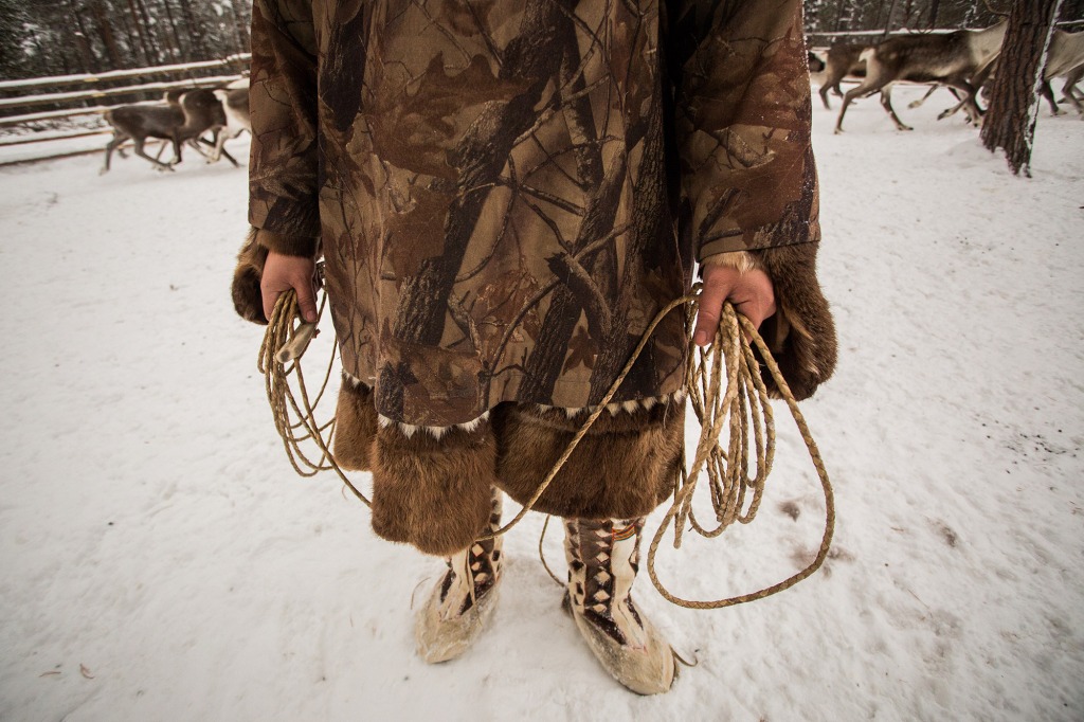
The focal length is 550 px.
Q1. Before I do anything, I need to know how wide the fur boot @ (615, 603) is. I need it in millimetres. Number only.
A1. 107

